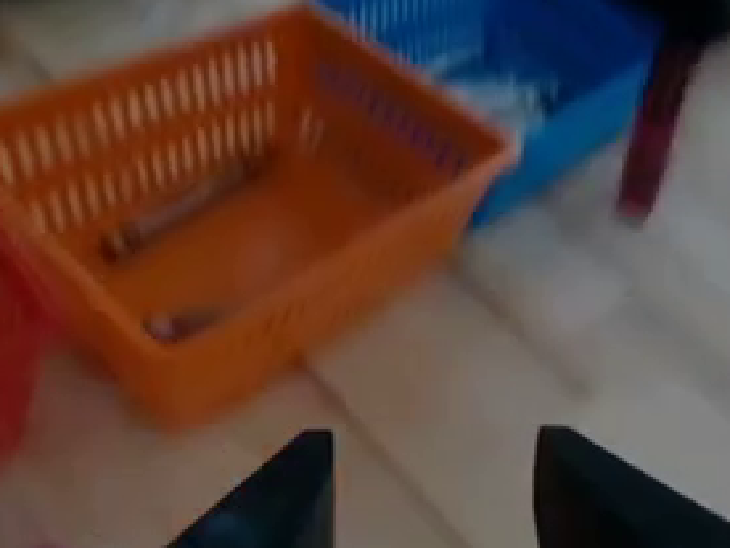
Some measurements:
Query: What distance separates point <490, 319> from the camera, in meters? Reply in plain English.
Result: The depth is 0.316 meters.
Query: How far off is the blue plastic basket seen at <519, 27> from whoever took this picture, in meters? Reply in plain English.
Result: Depth: 0.438 meters.
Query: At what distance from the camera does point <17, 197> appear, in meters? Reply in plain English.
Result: About 0.274 meters from the camera.
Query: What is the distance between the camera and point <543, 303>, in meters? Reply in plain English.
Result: Point <543, 303> sits about 0.328 meters away.
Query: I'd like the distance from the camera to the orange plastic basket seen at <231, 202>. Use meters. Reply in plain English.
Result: Depth: 0.331 meters.
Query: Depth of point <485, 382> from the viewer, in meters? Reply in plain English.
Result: It's 0.294 meters away.
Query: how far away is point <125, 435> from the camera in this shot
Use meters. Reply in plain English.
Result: 0.252 meters from the camera.
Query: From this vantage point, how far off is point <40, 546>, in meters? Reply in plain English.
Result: About 0.223 meters from the camera.
